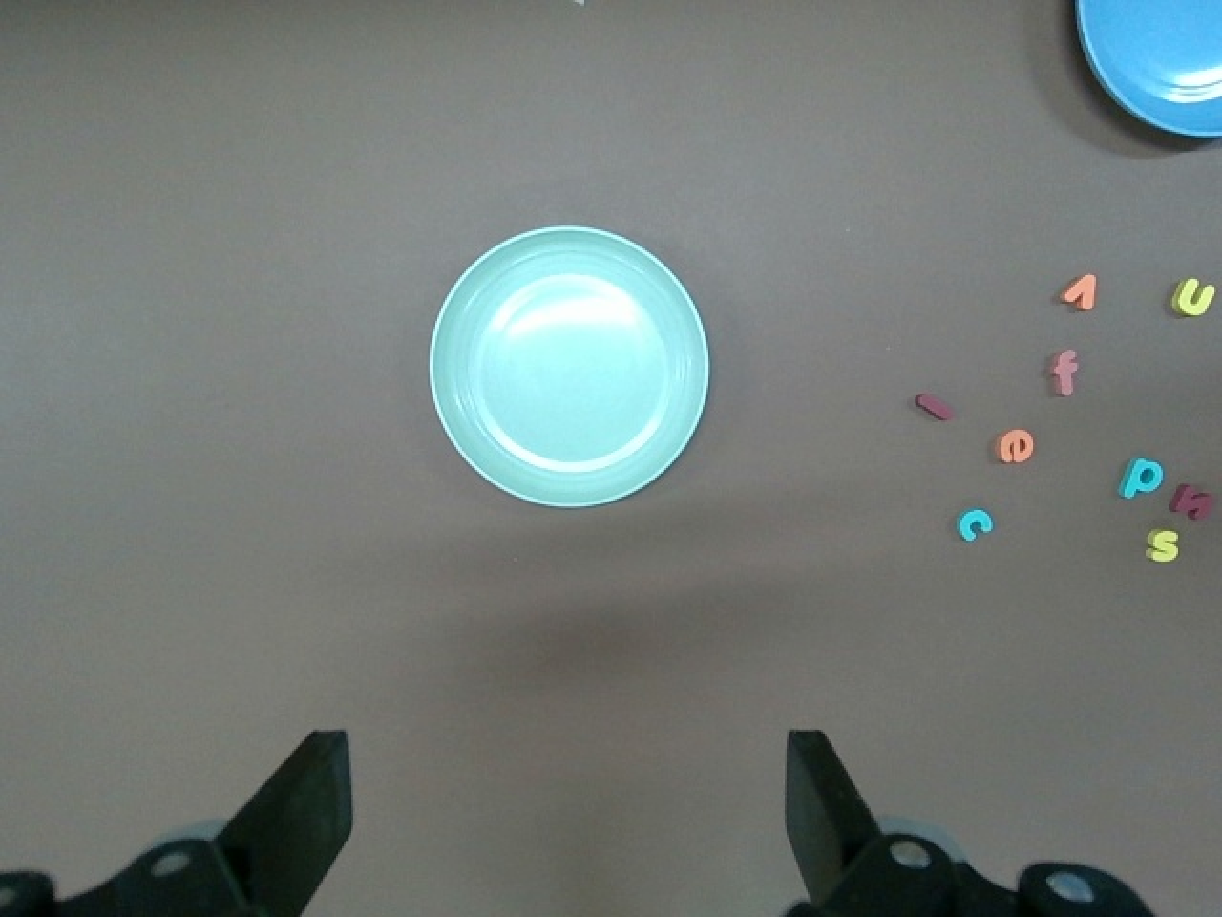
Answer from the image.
| the plate near <569, 348> est. width | 0.196 metres. |
| sensor-to-plate near <569, 348> distance | 0.541 metres. |
